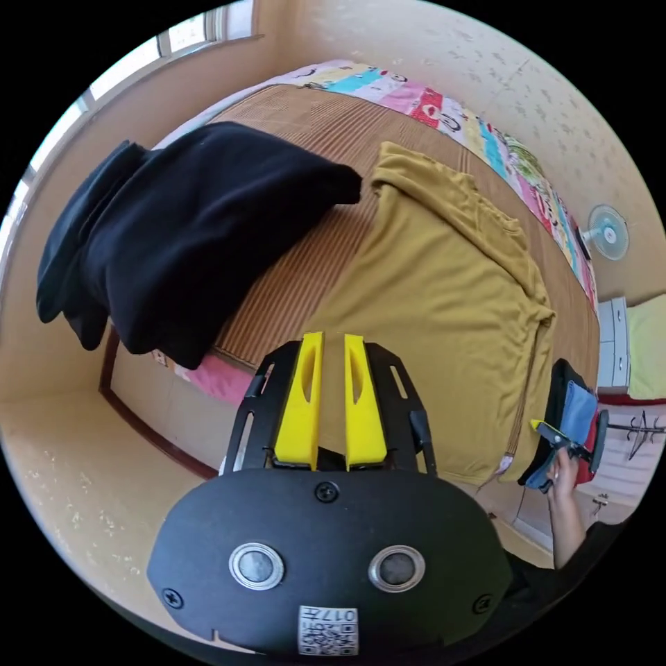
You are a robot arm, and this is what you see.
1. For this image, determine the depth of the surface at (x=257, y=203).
From the look of it, the surface at (x=257, y=203) is 7.2 in from the camera.
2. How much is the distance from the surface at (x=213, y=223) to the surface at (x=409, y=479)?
distance from the surface at (x=213, y=223) to the surface at (x=409, y=479) is roughly 10.6 in
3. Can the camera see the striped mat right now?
Yep
